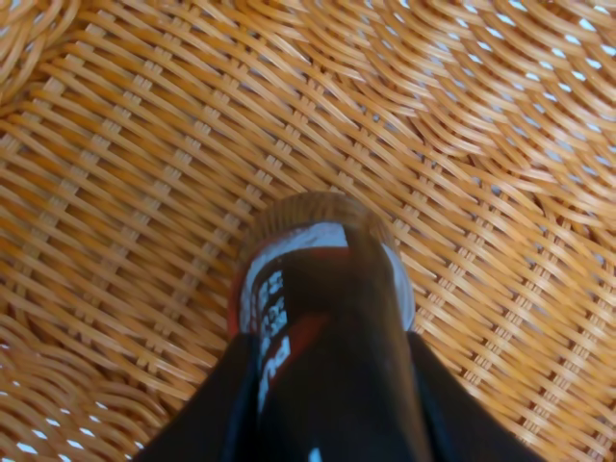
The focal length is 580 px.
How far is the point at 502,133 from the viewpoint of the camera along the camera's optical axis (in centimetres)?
17.6

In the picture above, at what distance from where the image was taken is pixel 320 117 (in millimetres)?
183

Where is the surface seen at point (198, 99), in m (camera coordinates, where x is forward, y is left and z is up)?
(0.181, 0.033, 0.042)

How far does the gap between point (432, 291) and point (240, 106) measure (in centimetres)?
8.4

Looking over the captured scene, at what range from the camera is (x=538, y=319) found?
18.2 cm

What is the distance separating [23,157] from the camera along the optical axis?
177 millimetres

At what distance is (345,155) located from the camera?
0.603 ft

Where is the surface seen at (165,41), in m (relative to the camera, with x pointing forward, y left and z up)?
(0.181, 0.044, 0.060)

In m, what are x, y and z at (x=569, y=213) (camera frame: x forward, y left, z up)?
(0.183, -0.082, 0.007)

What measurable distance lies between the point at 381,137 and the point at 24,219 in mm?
111

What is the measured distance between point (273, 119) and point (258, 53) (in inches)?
0.83

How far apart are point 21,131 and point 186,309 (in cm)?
7.3

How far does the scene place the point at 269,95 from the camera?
0.602 ft

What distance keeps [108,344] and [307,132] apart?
0.09 metres

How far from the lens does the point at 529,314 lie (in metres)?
0.18

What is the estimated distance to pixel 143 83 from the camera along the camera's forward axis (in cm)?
18.1

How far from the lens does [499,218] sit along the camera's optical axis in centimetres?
18.3

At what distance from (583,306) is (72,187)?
16.2 cm
